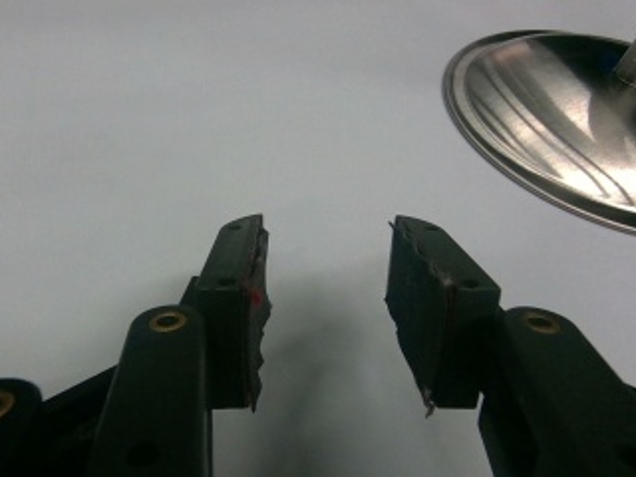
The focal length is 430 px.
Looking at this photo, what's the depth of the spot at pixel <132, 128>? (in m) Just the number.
0.170
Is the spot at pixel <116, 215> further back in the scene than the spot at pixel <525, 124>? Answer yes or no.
no
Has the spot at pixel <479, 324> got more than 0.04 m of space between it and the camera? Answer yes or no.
yes
